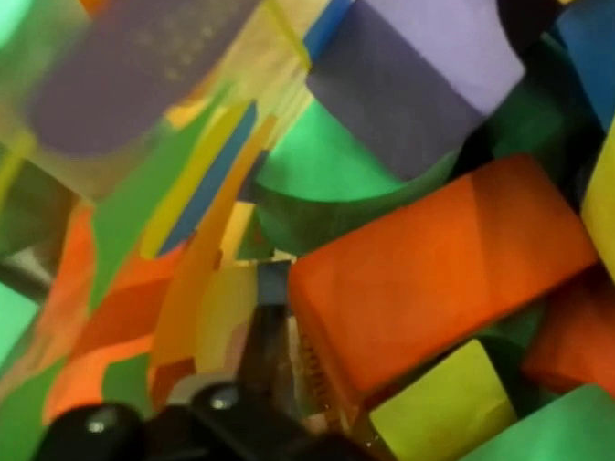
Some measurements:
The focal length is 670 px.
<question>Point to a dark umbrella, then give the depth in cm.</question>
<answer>Not in this picture</answer>
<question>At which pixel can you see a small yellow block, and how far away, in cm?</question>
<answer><446, 413>, 16 centimetres</answer>
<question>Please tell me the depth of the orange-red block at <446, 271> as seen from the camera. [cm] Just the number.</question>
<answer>16</answer>
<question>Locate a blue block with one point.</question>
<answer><609, 22></answer>
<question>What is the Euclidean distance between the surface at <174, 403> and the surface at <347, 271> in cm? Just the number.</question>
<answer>6</answer>
